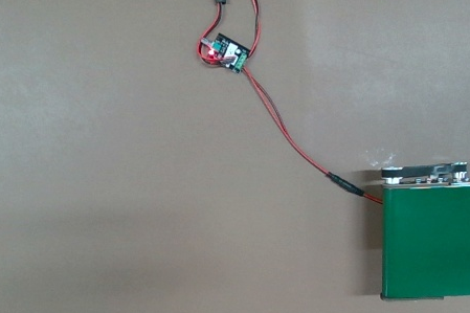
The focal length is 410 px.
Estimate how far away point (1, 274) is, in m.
0.615
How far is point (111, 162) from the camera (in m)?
0.584
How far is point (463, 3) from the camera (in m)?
0.542
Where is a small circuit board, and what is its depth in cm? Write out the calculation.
Pixel: (227, 48)
Edge pixels: (212, 44), (244, 62)
Size in pixels = √((244 - 212)² + (62 - 44)²) = 37 px
Real size ≈ 4.9 cm
Distance = focal length · real size / size in pixels = 410 · 4.9 / 37 = 54.3 cm
